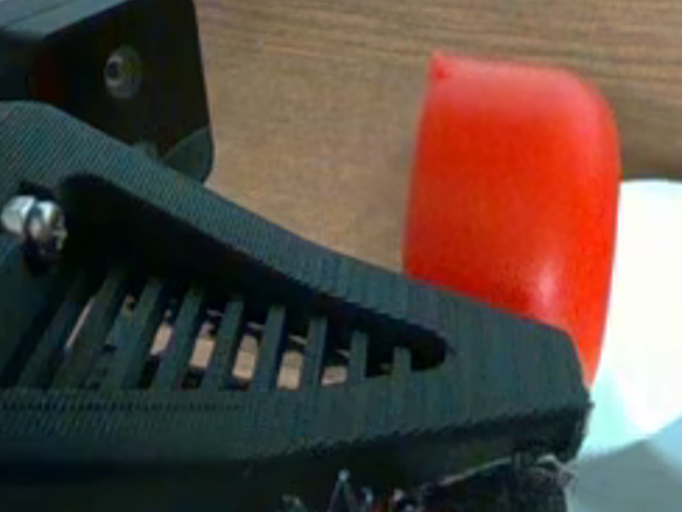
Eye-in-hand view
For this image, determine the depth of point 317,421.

8.6 centimetres, roughly.

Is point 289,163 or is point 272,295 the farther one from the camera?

It's point 289,163.

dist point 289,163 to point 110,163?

About 31.8 centimetres apart.

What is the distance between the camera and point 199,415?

8.4 centimetres, roughly.

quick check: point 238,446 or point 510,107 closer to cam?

Point 238,446 is the nearer one.

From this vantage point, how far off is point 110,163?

That's 11.0 centimetres.

